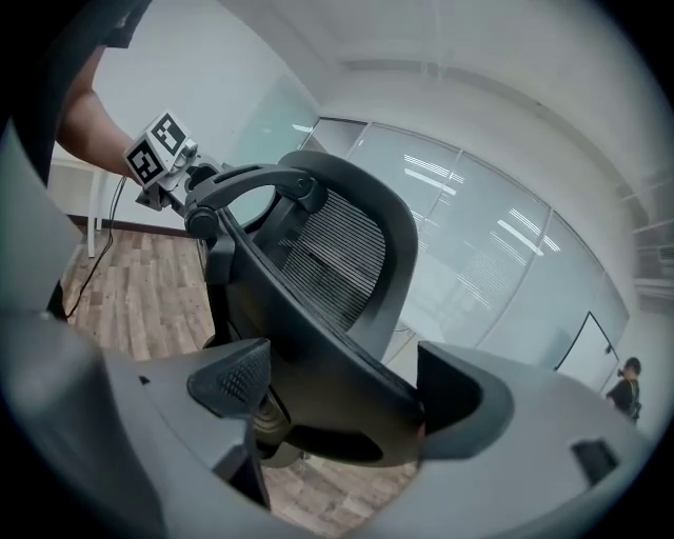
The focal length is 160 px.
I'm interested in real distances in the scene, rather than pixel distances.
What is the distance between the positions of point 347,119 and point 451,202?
1.589m

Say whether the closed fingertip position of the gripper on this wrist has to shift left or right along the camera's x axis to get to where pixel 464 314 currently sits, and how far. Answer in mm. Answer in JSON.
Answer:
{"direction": "right", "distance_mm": 1025}

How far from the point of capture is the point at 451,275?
1122mm

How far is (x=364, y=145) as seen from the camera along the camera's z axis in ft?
4.691

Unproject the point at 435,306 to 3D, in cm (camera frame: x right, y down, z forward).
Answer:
(79.7, 32.6, 117.5)

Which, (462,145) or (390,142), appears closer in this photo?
(462,145)

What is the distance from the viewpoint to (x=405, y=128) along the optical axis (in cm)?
121.6

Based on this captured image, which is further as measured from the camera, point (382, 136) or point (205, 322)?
point (382, 136)

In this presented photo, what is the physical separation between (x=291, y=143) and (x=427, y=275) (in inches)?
87.77

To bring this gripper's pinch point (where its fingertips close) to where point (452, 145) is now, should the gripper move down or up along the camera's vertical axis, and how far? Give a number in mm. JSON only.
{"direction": "up", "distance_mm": 1147}

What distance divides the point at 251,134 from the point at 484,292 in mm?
2736

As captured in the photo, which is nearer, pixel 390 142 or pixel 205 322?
pixel 205 322

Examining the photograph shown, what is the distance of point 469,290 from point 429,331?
1.543 feet

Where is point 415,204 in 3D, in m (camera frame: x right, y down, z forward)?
(0.661, -0.541, 1.244)

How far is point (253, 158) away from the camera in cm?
153.5

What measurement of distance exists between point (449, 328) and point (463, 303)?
0.241 metres

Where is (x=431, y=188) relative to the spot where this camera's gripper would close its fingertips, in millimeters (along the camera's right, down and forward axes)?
(800, -727, 1067)

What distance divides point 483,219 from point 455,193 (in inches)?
12.45

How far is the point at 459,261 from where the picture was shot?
1089mm

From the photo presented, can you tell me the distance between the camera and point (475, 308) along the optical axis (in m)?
1.021

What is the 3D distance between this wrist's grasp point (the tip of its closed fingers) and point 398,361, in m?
1.413

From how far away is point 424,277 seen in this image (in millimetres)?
1219

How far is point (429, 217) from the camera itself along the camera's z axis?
1.193m

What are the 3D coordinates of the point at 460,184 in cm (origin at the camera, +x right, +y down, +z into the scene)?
(101.9, -69.2, 104.9)

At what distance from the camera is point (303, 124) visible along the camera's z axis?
65.56 inches
